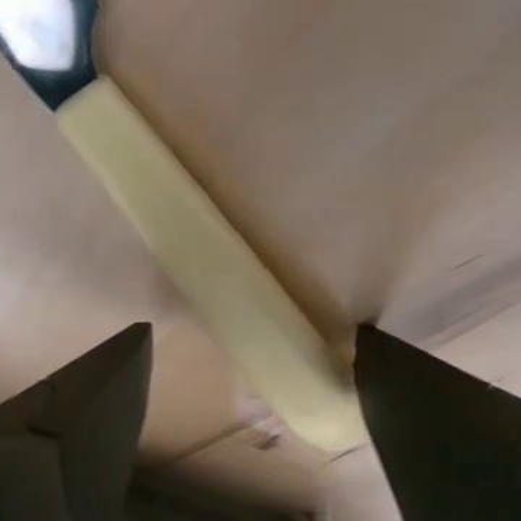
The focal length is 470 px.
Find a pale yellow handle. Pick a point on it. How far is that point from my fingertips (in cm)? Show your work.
Where the fingertips would meet: pixel (261, 343), depth ≈ 10.9 cm
Pale yellow handle: pixel (256, 323), depth ≈ 9.2 cm
Forward = object depth − fingertip depth = 9.2 − 10.9 = -1.7 cm
Right of the fingertips ≈ -0.3 cm
Down from the fingertips ≈ -0.7 cm
Straight-line distance = √(forward² + right² + down²) = √((-1.7)² + (-0.3)² + (-0.7)²) = 1.9 cm
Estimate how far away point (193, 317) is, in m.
0.11
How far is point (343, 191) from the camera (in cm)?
8.0
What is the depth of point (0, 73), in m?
0.07
